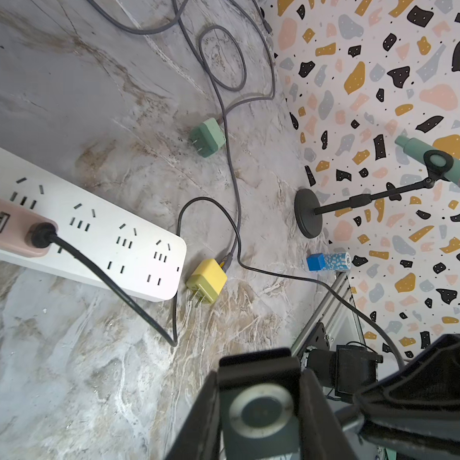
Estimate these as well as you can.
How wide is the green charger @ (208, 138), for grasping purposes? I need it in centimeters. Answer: 4.7 cm
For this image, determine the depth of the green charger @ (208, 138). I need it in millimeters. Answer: 386 mm
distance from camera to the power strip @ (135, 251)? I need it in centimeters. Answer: 27.6 cm
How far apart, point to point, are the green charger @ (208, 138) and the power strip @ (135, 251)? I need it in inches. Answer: 7.7 in
